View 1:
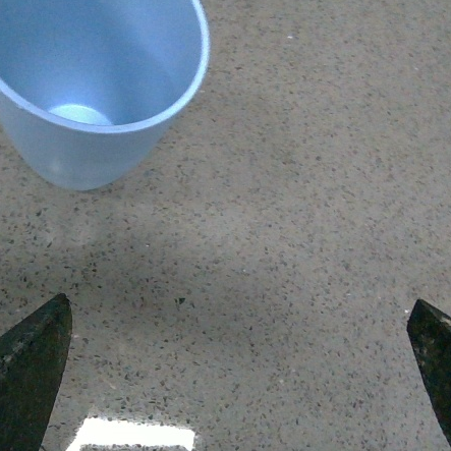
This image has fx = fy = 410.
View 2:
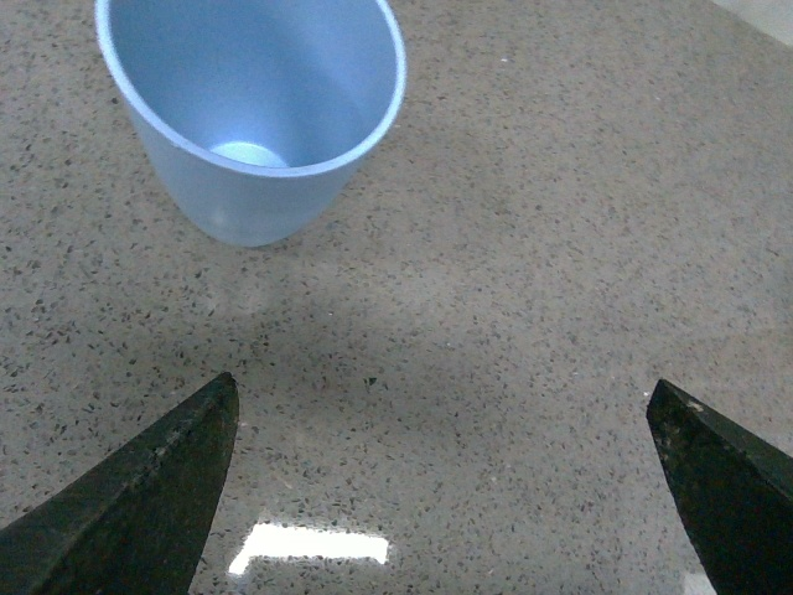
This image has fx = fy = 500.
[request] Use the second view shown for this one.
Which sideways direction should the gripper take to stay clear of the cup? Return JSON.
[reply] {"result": "right"}
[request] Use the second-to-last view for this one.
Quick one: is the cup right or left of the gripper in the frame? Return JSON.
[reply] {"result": "left"}
